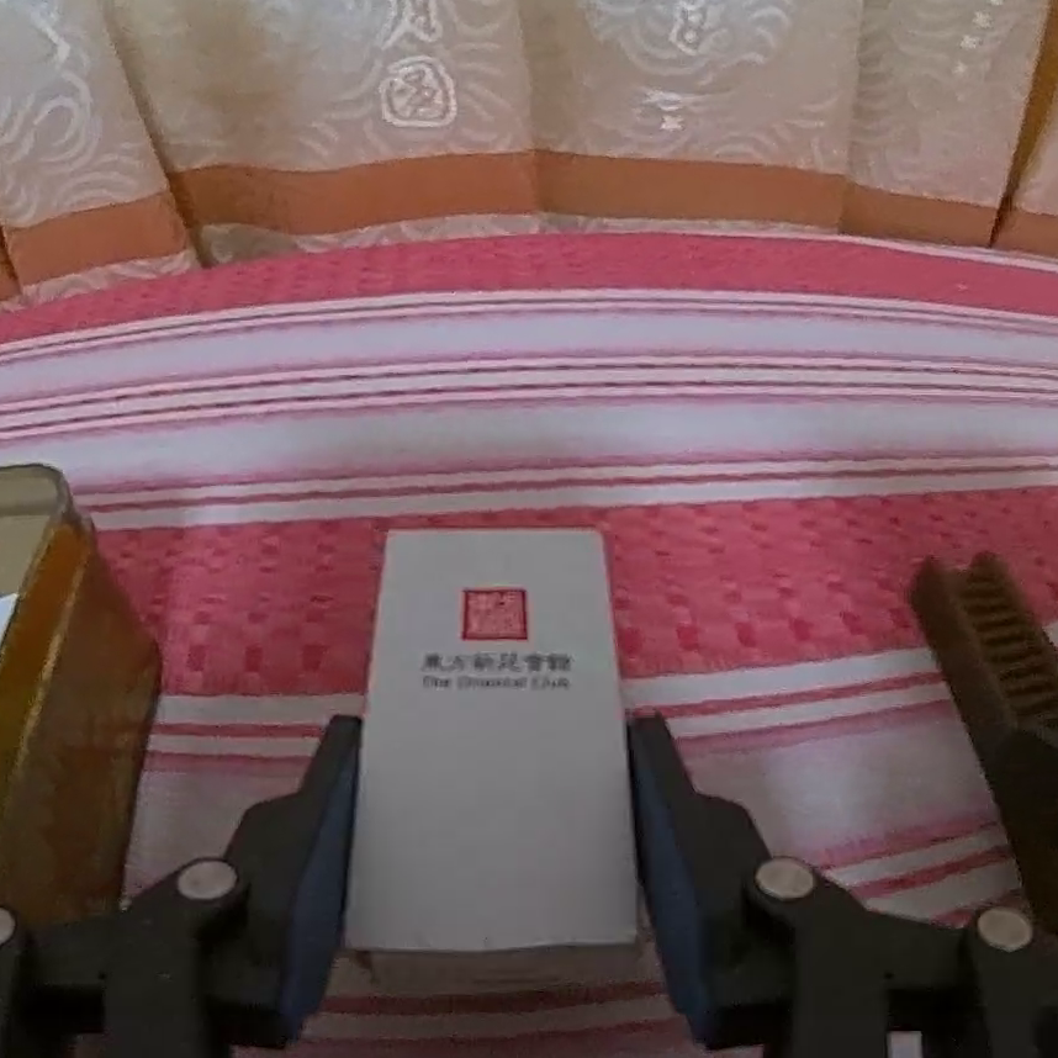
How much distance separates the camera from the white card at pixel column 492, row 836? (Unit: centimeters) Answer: 10.0cm.
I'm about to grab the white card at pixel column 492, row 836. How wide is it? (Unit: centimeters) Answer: Around 4.0cm across.
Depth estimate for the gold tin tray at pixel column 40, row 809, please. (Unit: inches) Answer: Somewhere near 3.8in.
